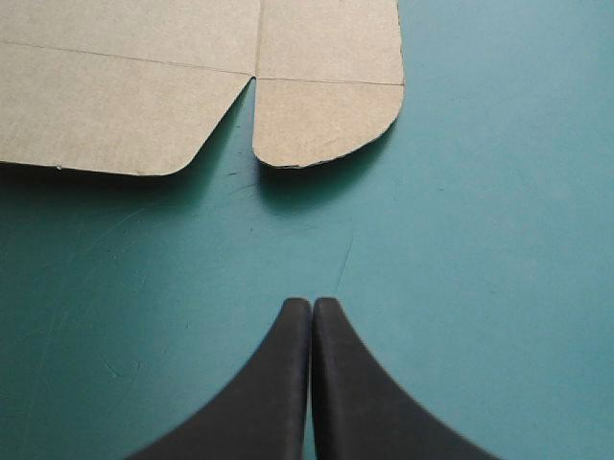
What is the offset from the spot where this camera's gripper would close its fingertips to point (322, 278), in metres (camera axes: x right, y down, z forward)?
(0.007, 0.003, 0.115)

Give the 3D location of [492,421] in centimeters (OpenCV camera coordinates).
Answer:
(8.1, 9.3, 20.7)

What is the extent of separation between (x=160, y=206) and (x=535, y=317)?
0.647ft

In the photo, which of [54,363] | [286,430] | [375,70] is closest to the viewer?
[286,430]

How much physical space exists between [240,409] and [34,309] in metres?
0.194

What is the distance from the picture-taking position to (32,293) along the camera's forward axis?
0.228m

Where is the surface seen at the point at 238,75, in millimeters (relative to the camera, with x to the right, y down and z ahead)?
(-42, -82, 294)

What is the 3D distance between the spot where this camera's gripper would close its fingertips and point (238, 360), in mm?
106

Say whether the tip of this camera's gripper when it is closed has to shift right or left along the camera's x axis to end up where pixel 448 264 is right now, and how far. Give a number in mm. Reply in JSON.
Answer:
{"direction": "right", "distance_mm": 71}

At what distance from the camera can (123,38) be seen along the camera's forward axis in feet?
0.969

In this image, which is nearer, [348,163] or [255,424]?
[255,424]

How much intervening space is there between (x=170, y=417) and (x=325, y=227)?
11.5cm

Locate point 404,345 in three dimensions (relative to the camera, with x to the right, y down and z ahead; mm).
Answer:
(46, 64, 222)

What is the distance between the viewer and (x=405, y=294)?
9.23 inches

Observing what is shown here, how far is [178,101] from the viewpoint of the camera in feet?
0.893

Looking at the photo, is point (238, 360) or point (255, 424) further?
point (238, 360)

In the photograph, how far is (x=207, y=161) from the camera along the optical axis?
0.269 metres

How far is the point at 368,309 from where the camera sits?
9.05 inches

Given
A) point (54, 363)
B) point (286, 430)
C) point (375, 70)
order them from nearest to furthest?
point (286, 430) → point (54, 363) → point (375, 70)

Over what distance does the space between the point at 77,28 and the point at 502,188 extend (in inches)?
10.69

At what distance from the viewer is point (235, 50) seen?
305 millimetres

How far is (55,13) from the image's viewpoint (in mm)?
301

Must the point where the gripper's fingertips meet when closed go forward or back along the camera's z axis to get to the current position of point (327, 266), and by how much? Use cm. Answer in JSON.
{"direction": "forward", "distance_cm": 11.8}

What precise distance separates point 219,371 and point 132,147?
12.2 cm

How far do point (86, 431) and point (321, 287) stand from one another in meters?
0.118

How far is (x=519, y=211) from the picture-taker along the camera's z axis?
0.259m
